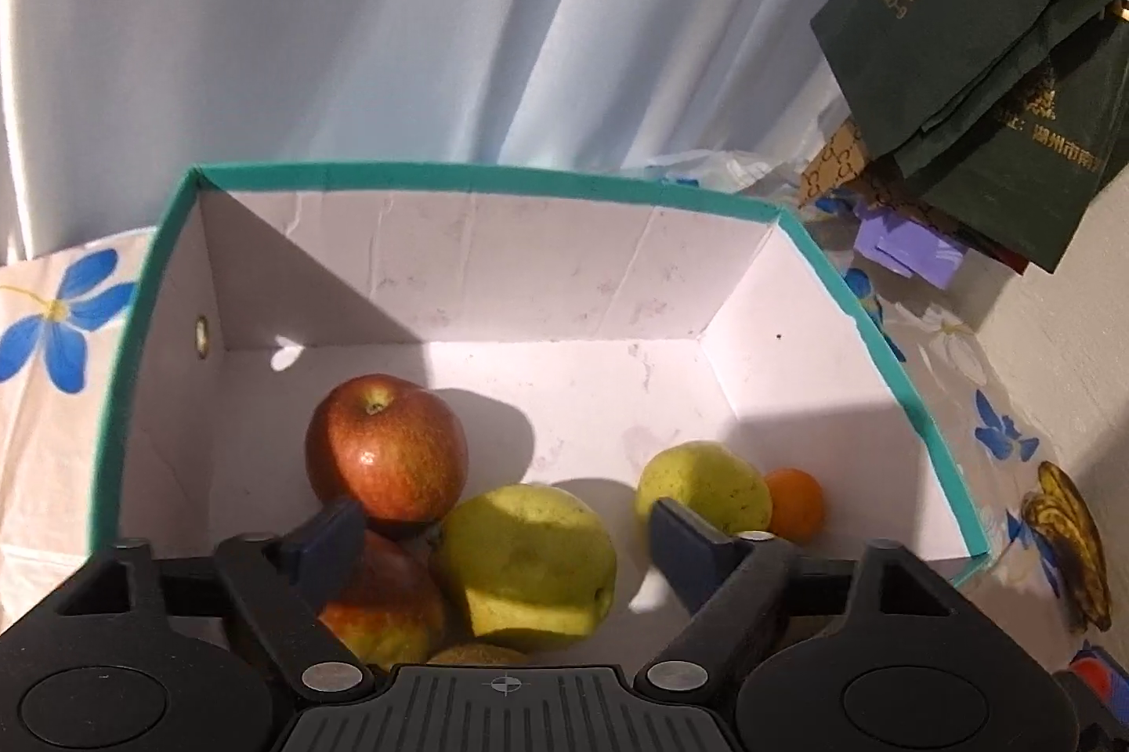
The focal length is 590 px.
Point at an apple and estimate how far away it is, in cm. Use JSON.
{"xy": [386, 443], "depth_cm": 19.9}
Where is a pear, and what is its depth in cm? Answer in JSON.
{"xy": [522, 557], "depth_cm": 18.2}
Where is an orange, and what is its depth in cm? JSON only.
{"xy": [796, 493], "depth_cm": 24.5}
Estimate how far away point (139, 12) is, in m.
0.212
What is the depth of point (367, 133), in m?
0.364
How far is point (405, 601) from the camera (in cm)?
15.8
